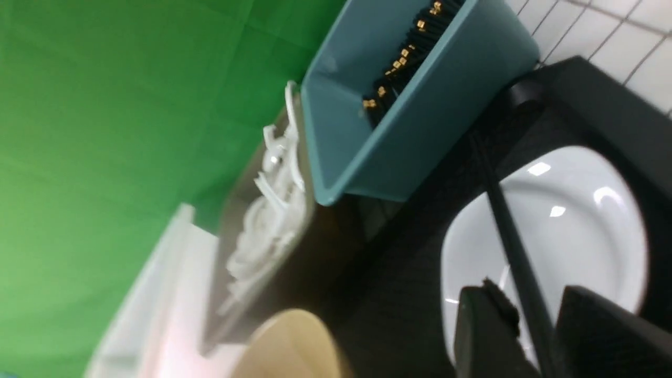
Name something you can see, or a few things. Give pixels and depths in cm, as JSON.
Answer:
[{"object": "dish", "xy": [577, 220], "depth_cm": 28.1}, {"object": "chopsticks", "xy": [499, 209], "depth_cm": 30.7}]

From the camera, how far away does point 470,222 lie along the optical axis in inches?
12.82

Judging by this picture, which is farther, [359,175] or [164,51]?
[164,51]

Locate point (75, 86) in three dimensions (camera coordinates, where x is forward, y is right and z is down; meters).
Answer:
(0.634, -0.357, -0.147)

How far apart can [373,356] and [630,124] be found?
0.26m

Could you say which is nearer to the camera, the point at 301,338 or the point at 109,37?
the point at 301,338

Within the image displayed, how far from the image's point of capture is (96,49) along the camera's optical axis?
608 mm

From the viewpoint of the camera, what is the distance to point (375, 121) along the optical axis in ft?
1.95

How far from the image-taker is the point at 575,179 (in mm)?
268

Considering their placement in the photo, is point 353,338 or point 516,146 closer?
point 516,146

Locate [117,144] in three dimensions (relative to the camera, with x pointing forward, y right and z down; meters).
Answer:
(0.687, -0.328, -0.076)

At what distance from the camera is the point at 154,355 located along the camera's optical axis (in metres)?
0.50

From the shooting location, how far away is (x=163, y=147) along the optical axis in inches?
27.41

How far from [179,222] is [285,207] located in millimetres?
219

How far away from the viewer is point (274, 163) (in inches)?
24.17

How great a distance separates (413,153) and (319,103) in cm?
22.6

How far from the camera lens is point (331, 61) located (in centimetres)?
62.1

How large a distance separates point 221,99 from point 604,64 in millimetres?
489
